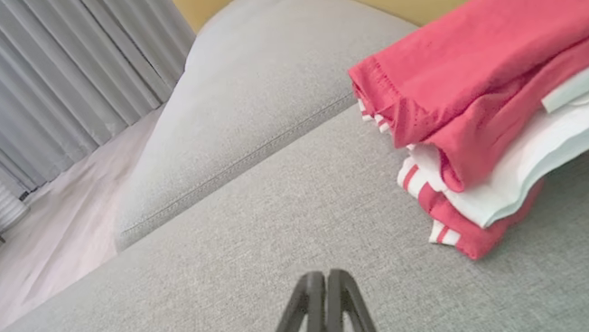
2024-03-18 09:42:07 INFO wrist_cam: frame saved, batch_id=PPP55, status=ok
- How far is the spot at <578, 86> located from point <499, 122>? [centimeters] No need to be exact. Write numbers in words.
- three centimetres
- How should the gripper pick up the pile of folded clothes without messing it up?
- Support the pile from underneath and lift it slowly so the layers stay folded.
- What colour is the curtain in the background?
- The curtain is grey.
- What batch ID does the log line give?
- The batch ID is PPP55.
- What depth does the camera see the spot at <578, 86> at? [centimeters] No need to be exact. Write numbers in words.
- eighteen centimetres
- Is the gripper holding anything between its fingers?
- No, it's empty.
